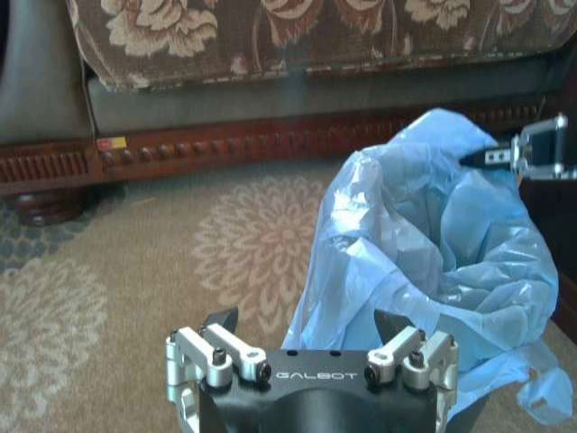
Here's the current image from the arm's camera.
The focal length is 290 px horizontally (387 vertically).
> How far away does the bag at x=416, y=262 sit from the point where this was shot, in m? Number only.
0.300
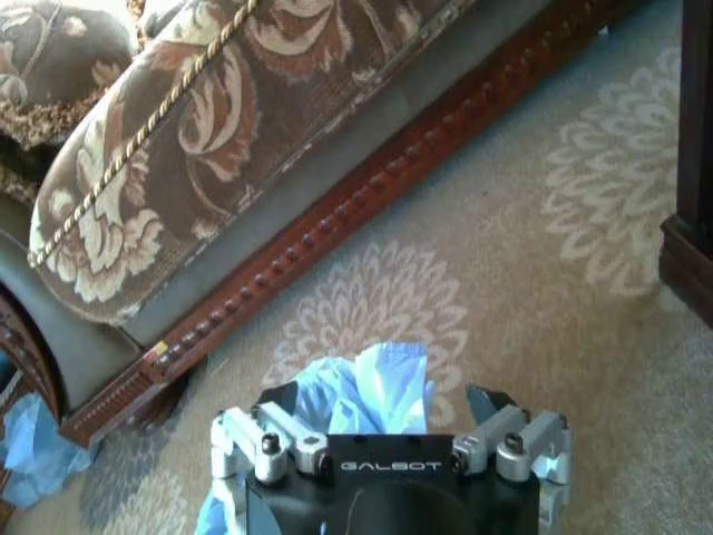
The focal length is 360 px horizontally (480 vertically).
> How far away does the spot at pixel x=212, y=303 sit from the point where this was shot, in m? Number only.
0.750
